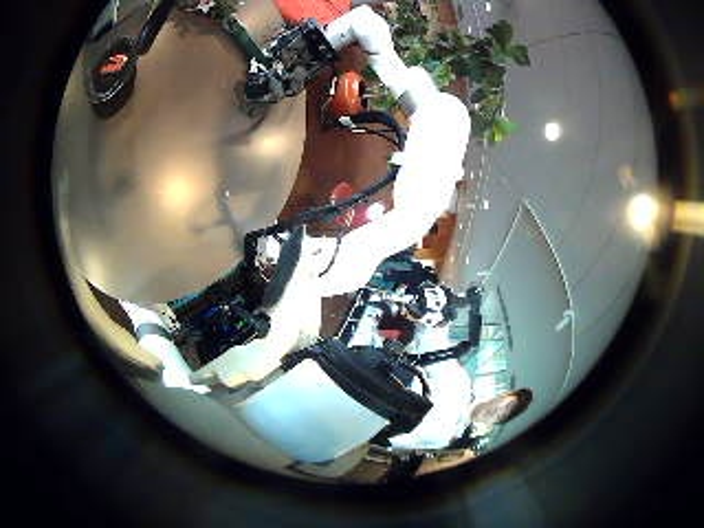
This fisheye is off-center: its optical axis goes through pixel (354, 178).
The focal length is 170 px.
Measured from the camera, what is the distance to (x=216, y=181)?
0.308 m

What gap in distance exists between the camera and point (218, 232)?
304 mm

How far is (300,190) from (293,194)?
0.102 m

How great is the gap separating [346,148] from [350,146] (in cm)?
16.7

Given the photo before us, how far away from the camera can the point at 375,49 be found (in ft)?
1.085

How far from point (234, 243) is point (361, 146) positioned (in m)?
3.016

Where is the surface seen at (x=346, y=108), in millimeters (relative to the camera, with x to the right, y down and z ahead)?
(-95, -796, 1810)

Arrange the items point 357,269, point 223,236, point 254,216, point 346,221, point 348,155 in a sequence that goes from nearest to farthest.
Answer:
point 357,269
point 223,236
point 254,216
point 346,221
point 348,155

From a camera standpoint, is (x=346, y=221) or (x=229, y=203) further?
(x=346, y=221)

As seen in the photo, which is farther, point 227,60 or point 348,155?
point 348,155

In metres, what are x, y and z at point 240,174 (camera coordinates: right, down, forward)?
(-0.286, -0.010, 0.367)

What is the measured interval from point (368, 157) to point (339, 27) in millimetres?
3230

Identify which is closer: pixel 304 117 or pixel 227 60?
pixel 227 60

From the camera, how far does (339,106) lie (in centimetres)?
181.8

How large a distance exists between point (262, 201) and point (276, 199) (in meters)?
0.049

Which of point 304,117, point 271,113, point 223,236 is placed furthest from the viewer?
point 304,117

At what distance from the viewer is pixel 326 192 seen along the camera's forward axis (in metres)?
2.129

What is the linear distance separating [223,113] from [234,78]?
0.103 metres

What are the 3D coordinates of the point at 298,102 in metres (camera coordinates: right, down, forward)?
(-0.206, -0.278, 0.555)

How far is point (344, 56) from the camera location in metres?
2.505

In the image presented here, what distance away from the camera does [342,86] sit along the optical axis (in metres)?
1.707

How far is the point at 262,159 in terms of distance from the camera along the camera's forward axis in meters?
0.429

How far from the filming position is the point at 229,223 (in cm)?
33.4
